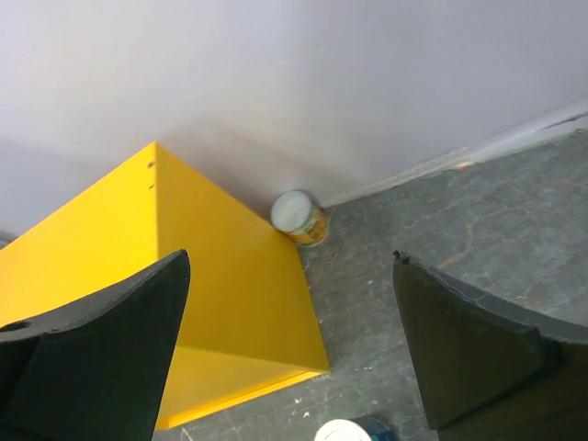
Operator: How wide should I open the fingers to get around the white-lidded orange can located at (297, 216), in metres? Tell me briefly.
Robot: The width of the white-lidded orange can located at (297, 216) is 0.069 m.
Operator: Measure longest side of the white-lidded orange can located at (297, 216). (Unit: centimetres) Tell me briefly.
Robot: Measured end to end, the white-lidded orange can located at (297, 216) is approximately 11.1 cm.
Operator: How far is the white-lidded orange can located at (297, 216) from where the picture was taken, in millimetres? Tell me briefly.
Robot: The white-lidded orange can located at (297, 216) lies at roughly 608 mm from the camera.
